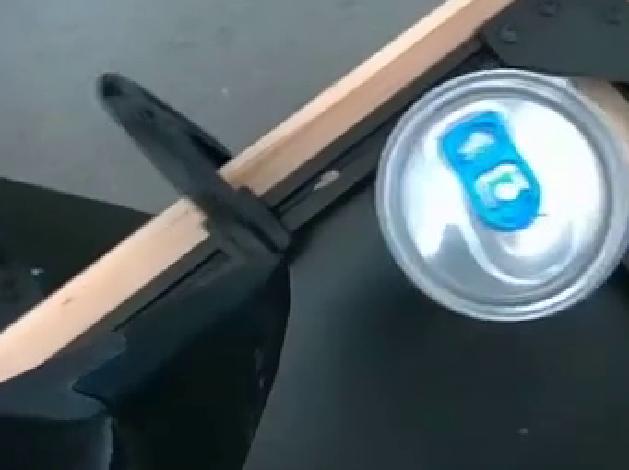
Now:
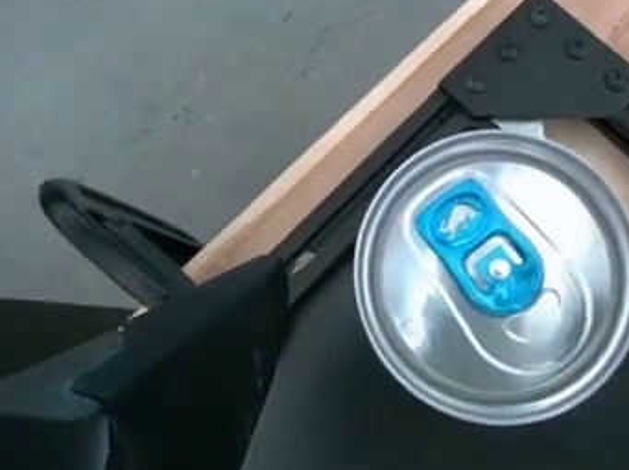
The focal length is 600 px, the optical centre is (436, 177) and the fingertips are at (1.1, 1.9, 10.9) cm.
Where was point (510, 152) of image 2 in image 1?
[530, 92]
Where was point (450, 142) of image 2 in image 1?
[478, 77]
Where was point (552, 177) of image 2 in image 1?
[565, 120]
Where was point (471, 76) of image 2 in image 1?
[507, 26]
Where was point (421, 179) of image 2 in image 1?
[447, 107]
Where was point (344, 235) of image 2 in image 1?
[367, 161]
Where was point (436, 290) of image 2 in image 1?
[448, 201]
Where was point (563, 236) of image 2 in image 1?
[563, 173]
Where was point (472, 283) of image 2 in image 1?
[480, 199]
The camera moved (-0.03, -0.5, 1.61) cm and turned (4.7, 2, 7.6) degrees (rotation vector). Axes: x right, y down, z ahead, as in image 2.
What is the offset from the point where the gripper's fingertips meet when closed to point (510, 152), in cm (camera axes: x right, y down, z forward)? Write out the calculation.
Same point in image 1: (530, 92)
Lens distortion: small
With the camera's turn undone = (530, 92) rotated by (-4.7, -2, -7.6) degrees = (499, 132)
Shift in y = 132 - 152 = -20 px
Pixels from centre = 132 - 177 = -45 px
Depth = (focal length × move down - pixels from centre × move ahead) / shift = (600 × (-0.5) - (-45) × 1.61) / (-20) = (-300 - (-72.45)) / (-20) = -227.55 / (-20) = 11.4 cm
Right of the camera = (x - centre x) × depth / focal length = (510 - 436) × 11.4 / 600 = 1.4 cm
Down from the camera = (y - centre y) × depth / focal length = (152 - 177) × 11.4 / 600 = -0.5 cm
From the fingertips = (right, down, depth) - fingertips = (1.4, -0.5, 11.4) - (1.1, 1.9, 10.9) = (0.3, -2.4, 0.5) cm
Would closing now pinch that exact spot? no
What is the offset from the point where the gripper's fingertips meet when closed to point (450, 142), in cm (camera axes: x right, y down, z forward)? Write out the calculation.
Same point in image 1: (478, 77)
Lens distortion: small
With the camera's turn undone = (478, 77) rotated by (-4.7, -2, -7.6) degrees = (447, 124)
Shift in y = 124 - 142 = -18 px
Pixels from centre = 124 - 177 = -53 px
Depth = (focal length × move down - pixels from centre × move ahead) / shift = (600 × (-0.5) - (-53) × 1.61) / (-18) = (-300 - (-85.33)) / (-18) = -214.67 / (-18) = 11.9 cm
Right of the camera = (x - centre x) × depth / focal length = (450 - 436) × 11.9 / 600 = 0.3 cm
Down from the camera = (y - centre y) × depth / focal length = (142 - 177) × 11.9 / 600 = -0.7 cm
From the fingertips = (right, down, depth) - fingertips = (0.3, -0.7, 11.9) - (1.1, 1.9, 10.9) = (-0.8, -2.6, 1.0) cm
Would closing now pinch that exact spot? no
